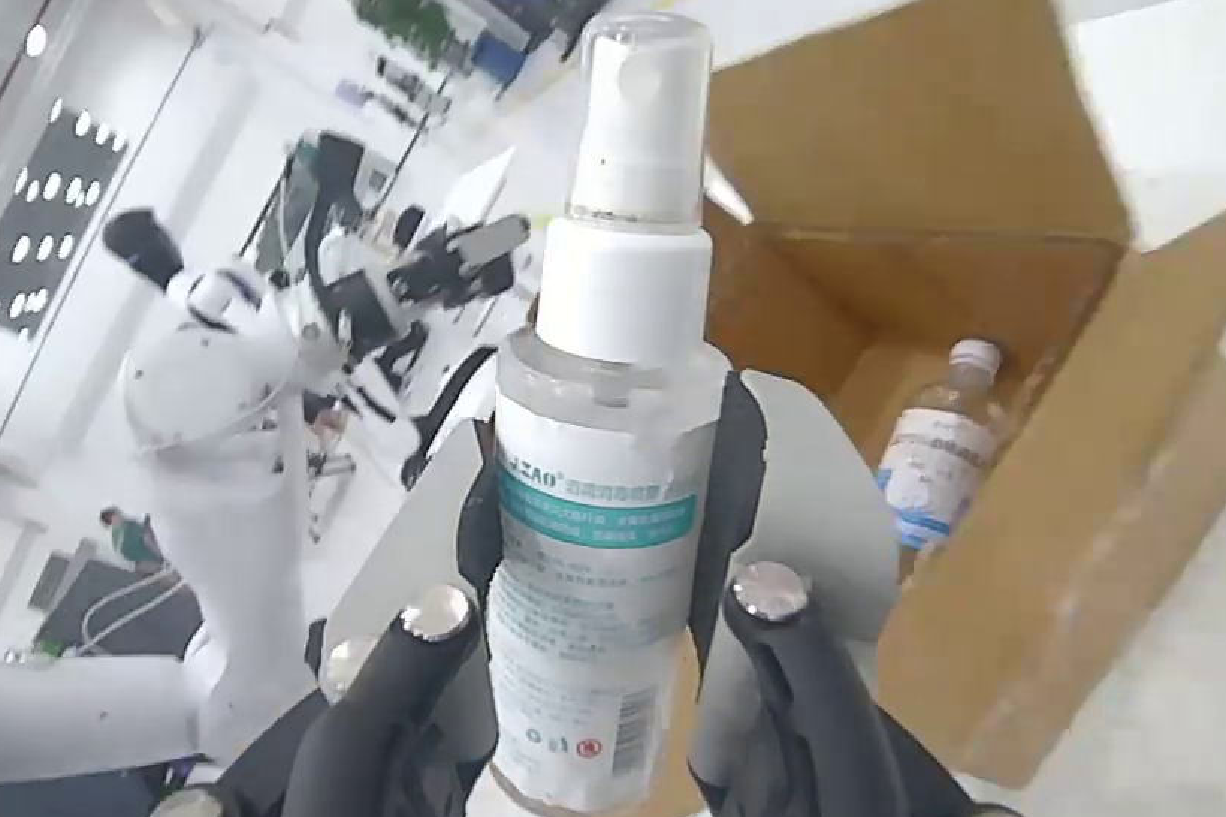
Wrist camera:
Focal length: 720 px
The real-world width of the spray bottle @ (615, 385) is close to 34mm.
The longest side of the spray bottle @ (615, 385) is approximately 137mm.
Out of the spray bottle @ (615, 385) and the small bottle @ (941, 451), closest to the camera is the spray bottle.
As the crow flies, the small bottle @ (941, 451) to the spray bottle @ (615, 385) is 367mm.
